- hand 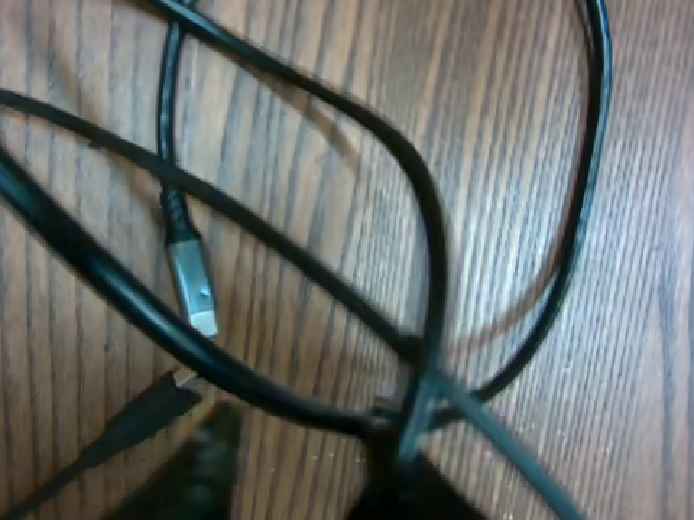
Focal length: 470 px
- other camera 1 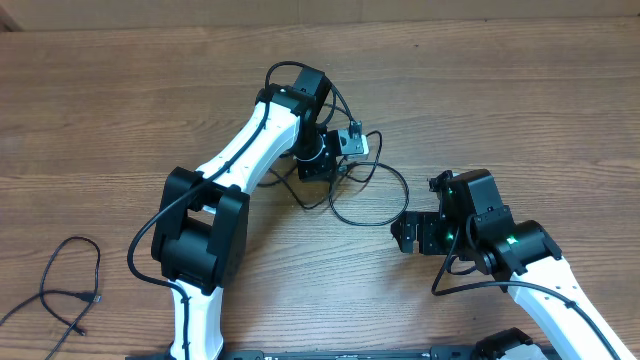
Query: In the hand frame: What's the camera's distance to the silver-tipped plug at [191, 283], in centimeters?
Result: Roughly 13.1 centimeters
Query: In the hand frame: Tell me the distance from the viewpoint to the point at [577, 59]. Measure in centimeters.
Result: Roughly 15.9 centimeters
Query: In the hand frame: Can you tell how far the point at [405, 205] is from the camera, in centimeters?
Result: Roughly 15.1 centimeters
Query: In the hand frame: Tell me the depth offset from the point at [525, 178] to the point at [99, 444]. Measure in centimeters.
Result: Roughly -2.2 centimeters
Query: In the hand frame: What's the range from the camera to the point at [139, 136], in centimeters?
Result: Roughly 13.2 centimeters
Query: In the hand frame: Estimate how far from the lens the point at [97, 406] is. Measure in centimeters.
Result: Roughly 13.6 centimeters
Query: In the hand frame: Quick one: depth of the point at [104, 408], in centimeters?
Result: Roughly 13.6 centimeters
